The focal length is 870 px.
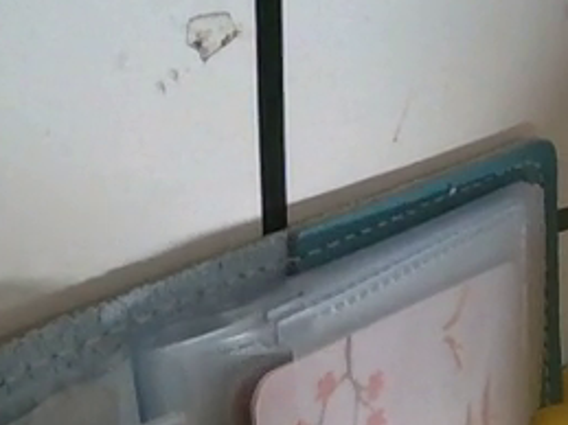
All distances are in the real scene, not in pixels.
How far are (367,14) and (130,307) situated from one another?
0.152 feet

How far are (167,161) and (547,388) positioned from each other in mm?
87

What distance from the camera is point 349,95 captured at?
0.343 feet

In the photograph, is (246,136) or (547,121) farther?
(547,121)

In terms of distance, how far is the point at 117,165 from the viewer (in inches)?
3.23

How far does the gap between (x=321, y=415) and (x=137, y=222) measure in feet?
0.103

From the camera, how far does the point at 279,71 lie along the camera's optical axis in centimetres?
9.6

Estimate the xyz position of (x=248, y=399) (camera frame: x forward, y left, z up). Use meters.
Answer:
(0.091, 0.004, -0.020)

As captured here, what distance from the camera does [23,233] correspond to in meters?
0.075

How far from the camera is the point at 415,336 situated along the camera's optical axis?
0.363 feet

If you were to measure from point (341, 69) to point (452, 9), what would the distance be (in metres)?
0.023

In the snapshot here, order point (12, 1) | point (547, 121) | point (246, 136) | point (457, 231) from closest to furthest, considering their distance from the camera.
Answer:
point (12, 1) → point (246, 136) → point (457, 231) → point (547, 121)

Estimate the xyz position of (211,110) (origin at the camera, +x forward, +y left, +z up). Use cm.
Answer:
(9.0, 0.7, 1.0)

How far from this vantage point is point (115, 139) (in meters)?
0.081

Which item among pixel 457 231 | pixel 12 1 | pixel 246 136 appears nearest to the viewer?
pixel 12 1

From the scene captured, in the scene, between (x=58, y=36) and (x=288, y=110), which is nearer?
(x=58, y=36)

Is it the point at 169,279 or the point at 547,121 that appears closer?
the point at 169,279

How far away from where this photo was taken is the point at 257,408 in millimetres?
89

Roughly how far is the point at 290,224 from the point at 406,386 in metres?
0.027

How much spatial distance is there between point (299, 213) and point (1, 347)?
0.129ft

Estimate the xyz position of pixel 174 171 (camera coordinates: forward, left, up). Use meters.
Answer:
(0.087, 0.011, 0.004)

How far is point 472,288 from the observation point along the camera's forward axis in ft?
0.396

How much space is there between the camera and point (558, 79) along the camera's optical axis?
0.461 feet
